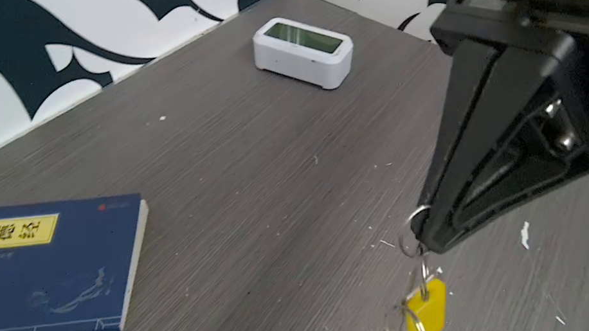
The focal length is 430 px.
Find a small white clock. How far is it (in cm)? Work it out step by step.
Location: (299, 51)
Endpoints: (253, 37), (350, 66)
Apparent size = √((350 − 253)² + (66 − 37)²) = 101 px
Real size ≈ 14.5 cm
Depth = focal length × real size / apparent size = 430 × 14.5 / 101 = 61.7 cm
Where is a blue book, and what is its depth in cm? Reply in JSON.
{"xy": [24, 272], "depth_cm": 38.8}
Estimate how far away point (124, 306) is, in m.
0.376
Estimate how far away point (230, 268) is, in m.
0.417
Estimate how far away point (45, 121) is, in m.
0.583
